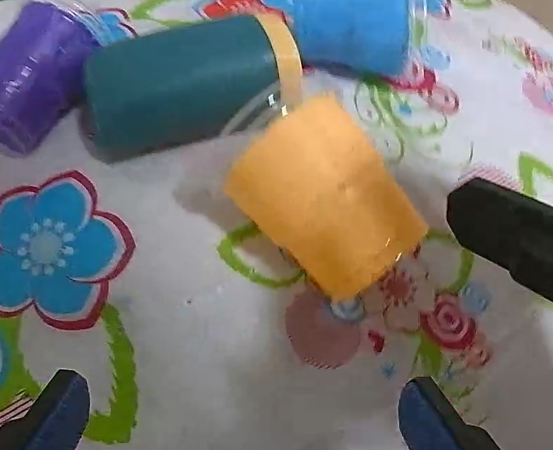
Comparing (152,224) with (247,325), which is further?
(152,224)

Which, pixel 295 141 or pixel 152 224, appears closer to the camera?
pixel 295 141

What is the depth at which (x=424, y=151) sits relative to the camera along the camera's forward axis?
25.7 cm

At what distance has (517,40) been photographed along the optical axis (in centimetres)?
34.9

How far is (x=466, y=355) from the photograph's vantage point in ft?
0.639

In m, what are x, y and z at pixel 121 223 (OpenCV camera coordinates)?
(-0.078, -0.001, 0.212)

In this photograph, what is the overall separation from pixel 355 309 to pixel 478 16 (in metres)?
0.331

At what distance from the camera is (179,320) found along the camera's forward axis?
0.191 meters

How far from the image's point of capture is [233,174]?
0.174 metres

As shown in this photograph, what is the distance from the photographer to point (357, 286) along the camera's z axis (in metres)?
0.168

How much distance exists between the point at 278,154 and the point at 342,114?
0.034 m

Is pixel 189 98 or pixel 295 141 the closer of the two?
pixel 295 141

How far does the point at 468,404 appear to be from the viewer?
0.183 metres

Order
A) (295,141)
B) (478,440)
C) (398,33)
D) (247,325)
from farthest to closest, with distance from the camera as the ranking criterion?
(398,33) > (247,325) > (295,141) > (478,440)

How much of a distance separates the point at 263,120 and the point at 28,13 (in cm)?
15.0

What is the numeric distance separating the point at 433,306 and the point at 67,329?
17.7 cm

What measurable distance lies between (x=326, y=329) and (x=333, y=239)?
51mm

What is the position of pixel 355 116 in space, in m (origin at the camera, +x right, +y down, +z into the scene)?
(0.050, -0.068, 0.264)

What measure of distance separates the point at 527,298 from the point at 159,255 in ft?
0.655

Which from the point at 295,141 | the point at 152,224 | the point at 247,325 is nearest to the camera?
the point at 295,141

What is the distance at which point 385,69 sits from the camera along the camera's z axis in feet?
0.860

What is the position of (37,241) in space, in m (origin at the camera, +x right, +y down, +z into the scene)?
(-0.124, 0.007, 0.203)

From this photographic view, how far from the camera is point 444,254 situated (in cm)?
22.1
